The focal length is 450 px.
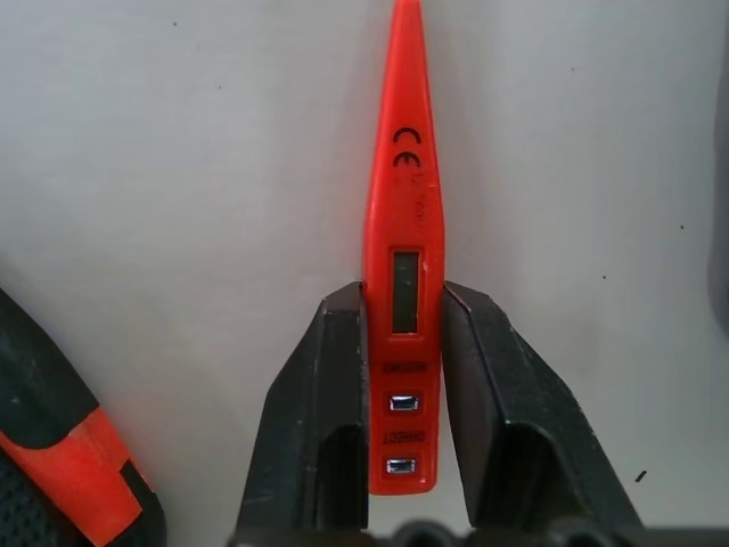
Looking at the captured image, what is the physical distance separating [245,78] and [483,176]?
53mm

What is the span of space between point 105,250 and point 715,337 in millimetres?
147

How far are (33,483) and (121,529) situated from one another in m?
0.019

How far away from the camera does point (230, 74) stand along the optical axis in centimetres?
8.8

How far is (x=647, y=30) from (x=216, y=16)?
3.54 inches

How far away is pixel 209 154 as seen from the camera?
3.59 inches

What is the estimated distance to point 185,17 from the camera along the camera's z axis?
0.279 feet

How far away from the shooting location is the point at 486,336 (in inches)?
2.88

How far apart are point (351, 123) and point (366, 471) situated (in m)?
0.066

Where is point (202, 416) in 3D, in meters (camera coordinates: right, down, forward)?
(-0.037, 0.032, 0.103)

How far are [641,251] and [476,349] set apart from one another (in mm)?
63

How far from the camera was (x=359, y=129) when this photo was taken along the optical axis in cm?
9.2

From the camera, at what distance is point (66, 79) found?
3.33 inches

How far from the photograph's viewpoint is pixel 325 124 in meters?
0.092

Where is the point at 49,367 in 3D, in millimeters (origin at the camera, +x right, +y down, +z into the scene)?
(-62, 18, 87)

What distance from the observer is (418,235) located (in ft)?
0.290

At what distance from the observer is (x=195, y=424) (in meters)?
0.103

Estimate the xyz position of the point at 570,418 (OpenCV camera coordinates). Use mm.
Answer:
(29, 20, 63)
